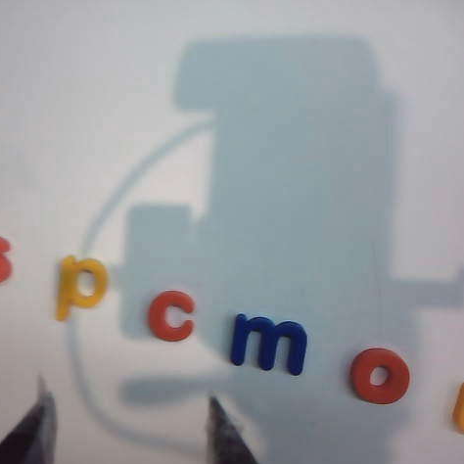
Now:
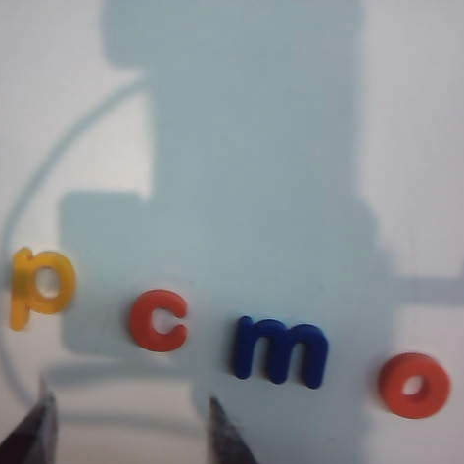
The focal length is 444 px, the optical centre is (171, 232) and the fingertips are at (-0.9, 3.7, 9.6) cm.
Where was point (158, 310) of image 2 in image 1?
[171, 307]
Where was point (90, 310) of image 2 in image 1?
[117, 307]
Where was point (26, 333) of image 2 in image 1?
[67, 324]
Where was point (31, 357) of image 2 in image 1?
[69, 345]
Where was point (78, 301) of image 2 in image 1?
[109, 299]
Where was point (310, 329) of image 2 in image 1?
[293, 325]
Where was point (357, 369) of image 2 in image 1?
[333, 360]
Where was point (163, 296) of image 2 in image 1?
[176, 296]
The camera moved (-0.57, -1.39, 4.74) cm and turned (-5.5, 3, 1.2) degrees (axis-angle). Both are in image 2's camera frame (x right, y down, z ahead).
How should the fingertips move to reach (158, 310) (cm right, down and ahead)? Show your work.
Same point in image 1: (171, 307)
Lens distortion: small
Corrected for the turn = (171, 307) rotated by (5.5, -3, -1.2) degrees = (149, 264)
Parallax in y = 264 - 310 = -46 px
Pixels from centre = 264 - 232 = 32 px
Depth = (focal length · move down - pixels from centre · move ahead) / parallax = (444 · (-1.39) - 32 · 4.74) / (-46) = (-617.16 - 151.68) / (-46) = -768.84 / (-46) = 16.7 cm
Right of the camera = (x - centre x) · depth / focal length = (158 - 171) · 16.7 / 444 = -0.5 cm
Down from the camera = (y - centre y) · depth / focal length = (310 - 232) · 16.7 / 444 = 2.9 cm
From the fingertips = (right, down, depth) - fingertips = (-0.5, 2.9, 16.7) - (-0.9, 3.7, 9.6) = (0.4, -0.8, 7.1) cm
Between the fingers? no
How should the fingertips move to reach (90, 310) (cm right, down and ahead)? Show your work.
Same point in image 1: (117, 307)
Lens distortion: small
Corrected for the turn = (117, 307) rotated by (5.5, -3, -1.2) degrees = (95, 265)
Parallax in y = 265 - 310 = -45 px
Pixels from centre = 265 - 232 = 33 px
Depth = (focal length · move down - pixels from centre · move ahead) / parallax = (444 · (-1.39) - 33 · 4.74) / (-45) = (-617.16 - 156.42) / (-45) = -773.58 / (-45) = 17.2 cm
Right of the camera = (x - centre x) · depth / focal length = (90 - 171) · 17.2 / 444 = -3.1 cm
Down from the camera = (y - centre y) · depth / focal length = (310 - 232) · 17.2 / 444 = 3.0 cm
From the fingertips = (right, down, depth) - fingertips = (-3.1, 3.0, 17.2) - (-0.9, 3.7, 9.6) = (-2.2, -0.7, 7.6) cm
Between the fingers? no
